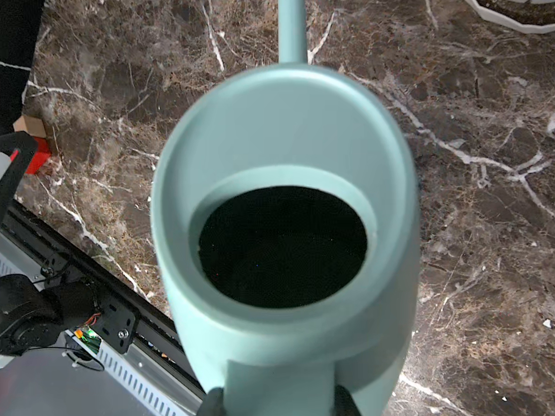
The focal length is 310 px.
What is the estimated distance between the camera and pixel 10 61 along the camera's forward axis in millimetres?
549

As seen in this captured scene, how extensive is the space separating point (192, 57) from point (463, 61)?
314 mm

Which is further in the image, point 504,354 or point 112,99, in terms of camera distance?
point 112,99

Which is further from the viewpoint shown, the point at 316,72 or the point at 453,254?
the point at 453,254

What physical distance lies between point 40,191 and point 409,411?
0.63m

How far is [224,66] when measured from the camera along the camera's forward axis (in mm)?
400

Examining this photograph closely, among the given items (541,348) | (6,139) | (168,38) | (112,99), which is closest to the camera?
(6,139)

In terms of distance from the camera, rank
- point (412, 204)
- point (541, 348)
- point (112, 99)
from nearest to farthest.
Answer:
point (412, 204), point (541, 348), point (112, 99)

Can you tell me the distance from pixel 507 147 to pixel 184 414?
49.1cm

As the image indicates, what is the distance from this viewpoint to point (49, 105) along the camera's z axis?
1.708 ft

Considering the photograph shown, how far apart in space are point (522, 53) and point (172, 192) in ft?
1.14

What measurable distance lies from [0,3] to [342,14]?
554 millimetres

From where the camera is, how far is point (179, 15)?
0.42 meters

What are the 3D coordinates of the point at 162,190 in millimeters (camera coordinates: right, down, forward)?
(-30, -4, 82)

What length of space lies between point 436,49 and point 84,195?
0.51 meters

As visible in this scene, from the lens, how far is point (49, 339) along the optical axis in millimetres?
408

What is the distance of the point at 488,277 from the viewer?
30.2 cm

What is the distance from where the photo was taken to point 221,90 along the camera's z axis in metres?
0.09

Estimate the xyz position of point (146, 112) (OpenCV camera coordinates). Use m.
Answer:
(-0.185, -0.124, 0.447)

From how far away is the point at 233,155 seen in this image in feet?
0.29

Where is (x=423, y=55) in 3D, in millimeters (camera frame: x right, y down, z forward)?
(145, -140, 319)

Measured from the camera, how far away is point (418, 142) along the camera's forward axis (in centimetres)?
32.2

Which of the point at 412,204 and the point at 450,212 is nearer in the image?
the point at 412,204
